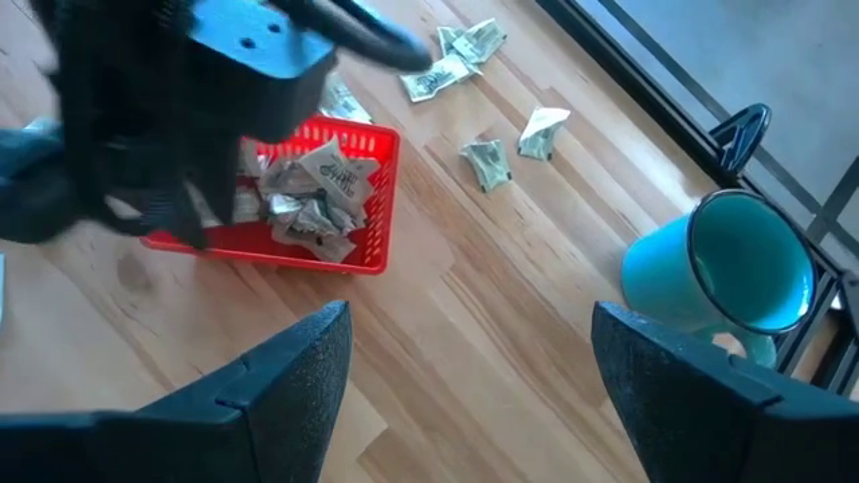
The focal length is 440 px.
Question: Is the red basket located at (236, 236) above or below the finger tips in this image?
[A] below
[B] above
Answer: [B]

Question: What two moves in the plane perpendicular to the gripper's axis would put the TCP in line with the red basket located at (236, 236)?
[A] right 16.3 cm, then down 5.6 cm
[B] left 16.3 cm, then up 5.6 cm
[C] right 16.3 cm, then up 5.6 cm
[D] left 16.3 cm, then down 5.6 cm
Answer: [D]

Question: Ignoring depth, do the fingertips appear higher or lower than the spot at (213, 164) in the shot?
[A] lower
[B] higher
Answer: [A]

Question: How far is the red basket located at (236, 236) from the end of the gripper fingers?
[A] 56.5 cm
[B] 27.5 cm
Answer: [B]

